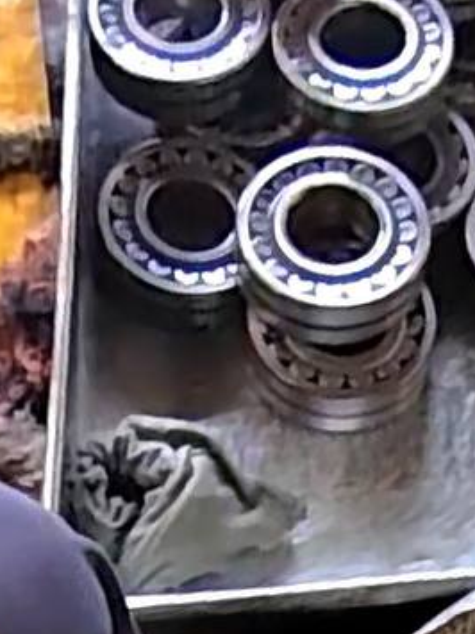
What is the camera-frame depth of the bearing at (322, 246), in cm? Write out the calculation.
Opposite edges: (335, 144), (336, 347)
Actual size across the line of sight ~ 11.9 cm
Apparent size = sqrt((336 - 335)**2 + (347 - 144)**2) = 203 px
Focal length ~ 1220 px
Distance from the camera = focal length * actual size / apparent size = 1220 * 11.9 / 203 = 71.5 cm
